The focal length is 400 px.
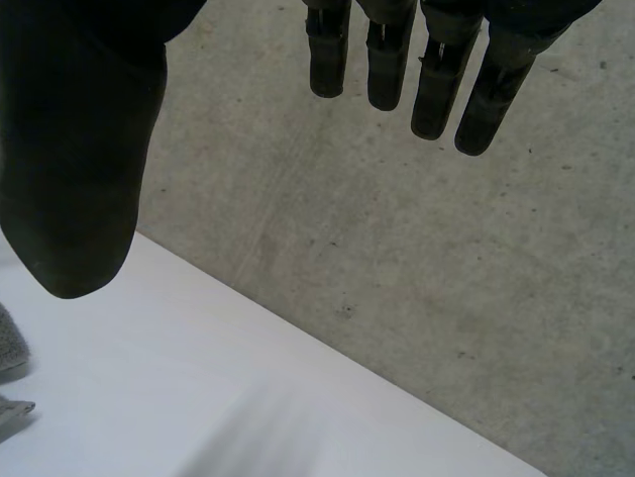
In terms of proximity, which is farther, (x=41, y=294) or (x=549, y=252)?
(x=549, y=252)

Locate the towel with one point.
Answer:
[6, 351]

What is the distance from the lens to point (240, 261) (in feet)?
2.425

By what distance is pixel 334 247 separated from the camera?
0.696 m

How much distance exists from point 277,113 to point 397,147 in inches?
8.54

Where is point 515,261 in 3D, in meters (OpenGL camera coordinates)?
(0.313, -0.036, -0.630)

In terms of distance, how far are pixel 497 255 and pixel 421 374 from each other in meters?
0.237

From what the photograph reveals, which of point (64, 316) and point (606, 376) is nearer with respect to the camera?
point (64, 316)

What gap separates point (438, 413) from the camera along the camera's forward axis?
2.198ft

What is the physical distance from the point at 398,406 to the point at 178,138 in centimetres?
61.3

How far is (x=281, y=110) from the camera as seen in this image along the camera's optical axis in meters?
0.694

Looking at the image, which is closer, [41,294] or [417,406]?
[41,294]

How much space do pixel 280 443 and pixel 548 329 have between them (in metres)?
0.449

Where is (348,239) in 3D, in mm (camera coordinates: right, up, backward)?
(54, -1, -689)

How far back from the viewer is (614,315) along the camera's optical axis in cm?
60.6

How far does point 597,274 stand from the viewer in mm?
606

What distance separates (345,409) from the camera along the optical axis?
583 mm

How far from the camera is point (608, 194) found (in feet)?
1.941
